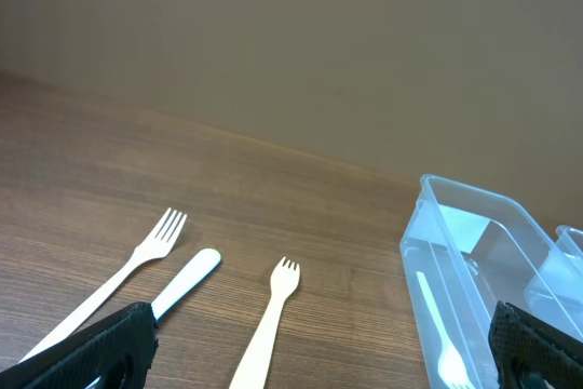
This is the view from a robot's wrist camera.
Is the white fork at (x=154, y=247) beyond where the jaws end up after a 3 inches advance along their pointing direction? Return JSON.
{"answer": true}
For alignment with the white fork at (x=154, y=247), is a left correction of the hand required? Return JSON.
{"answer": true}
